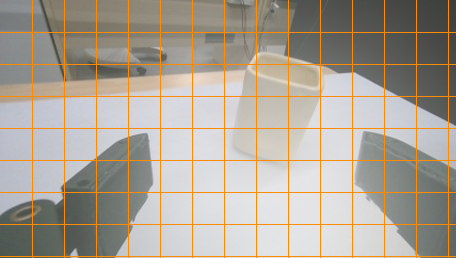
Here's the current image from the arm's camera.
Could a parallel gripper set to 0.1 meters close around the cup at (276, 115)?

Yes

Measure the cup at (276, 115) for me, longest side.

I'd put the cup at (276, 115) at 0.129 meters.

